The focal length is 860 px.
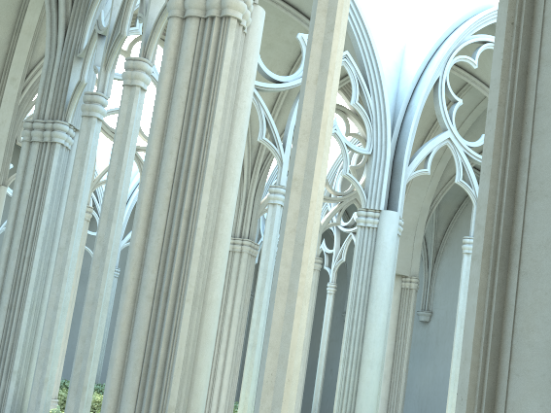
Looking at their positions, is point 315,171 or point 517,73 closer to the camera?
point 517,73

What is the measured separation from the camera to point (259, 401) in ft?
13.3

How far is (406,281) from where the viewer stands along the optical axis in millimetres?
17602

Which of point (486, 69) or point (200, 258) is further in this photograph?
point (486, 69)

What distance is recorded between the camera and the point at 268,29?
593 inches

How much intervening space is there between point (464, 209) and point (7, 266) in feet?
52.0

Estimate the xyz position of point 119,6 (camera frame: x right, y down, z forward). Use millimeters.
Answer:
(-1572, -2015, 8922)

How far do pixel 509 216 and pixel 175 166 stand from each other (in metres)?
3.42

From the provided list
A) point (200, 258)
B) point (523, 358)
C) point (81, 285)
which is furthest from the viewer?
point (81, 285)

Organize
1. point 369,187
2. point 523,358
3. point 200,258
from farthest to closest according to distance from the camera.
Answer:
point 369,187 → point 200,258 → point 523,358

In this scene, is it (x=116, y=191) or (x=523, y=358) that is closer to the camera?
(x=523, y=358)

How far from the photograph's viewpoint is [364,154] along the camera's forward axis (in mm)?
12046

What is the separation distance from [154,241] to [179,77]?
3.63 feet

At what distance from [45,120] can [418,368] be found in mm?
15983

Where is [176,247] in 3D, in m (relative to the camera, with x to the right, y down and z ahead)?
(-0.62, 0.26, 5.49)

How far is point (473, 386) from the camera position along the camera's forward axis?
2411 mm

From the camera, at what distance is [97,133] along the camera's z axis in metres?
8.62

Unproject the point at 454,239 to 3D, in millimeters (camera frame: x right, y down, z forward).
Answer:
(4896, 902, 23350)

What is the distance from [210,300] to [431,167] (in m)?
12.6

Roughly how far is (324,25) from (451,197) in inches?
756

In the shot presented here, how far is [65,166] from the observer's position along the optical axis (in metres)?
9.98

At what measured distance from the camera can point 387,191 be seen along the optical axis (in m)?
12.3

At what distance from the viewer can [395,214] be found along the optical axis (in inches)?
466
